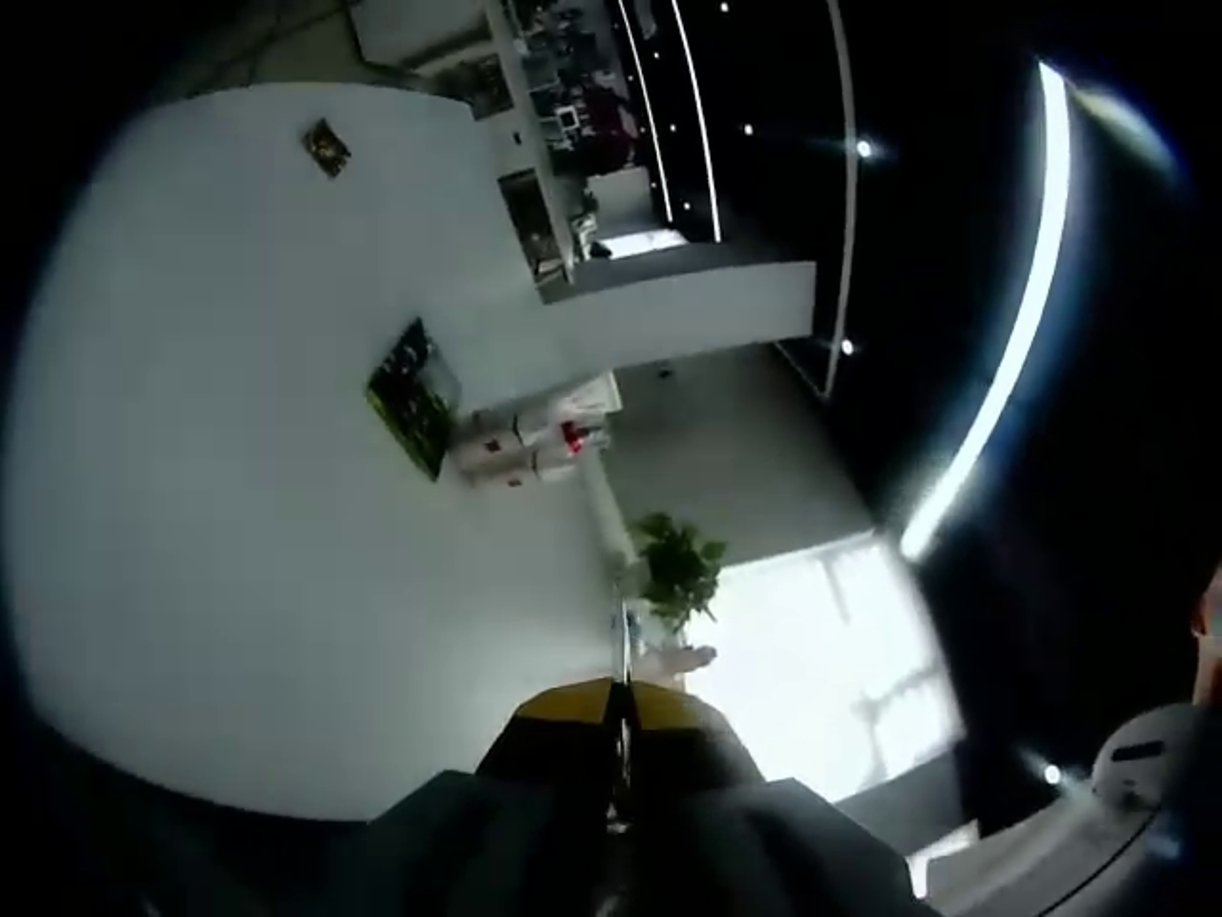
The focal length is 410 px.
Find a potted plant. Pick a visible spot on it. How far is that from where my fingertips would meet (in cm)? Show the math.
Where the fingertips would meet: pixel (617, 656), depth ~ 12.4 cm
Potted plant: pixel (680, 564), depth ~ 121.8 cm
Forward = object depth - fingertip depth = 121.8 - 12.4 = 109.4 cm
Right of the fingertips ~ 17.2 cm
Down from the fingertips ~ 14.6 cm
Straight-line distance = sqrt(forward**2 + right**2 + down**2) = sqrt(109.4**2 + 17.2**2 + 14.6**2) = 111.7 cm
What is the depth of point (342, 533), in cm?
22.3
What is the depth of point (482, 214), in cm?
62.6
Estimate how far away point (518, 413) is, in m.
0.396
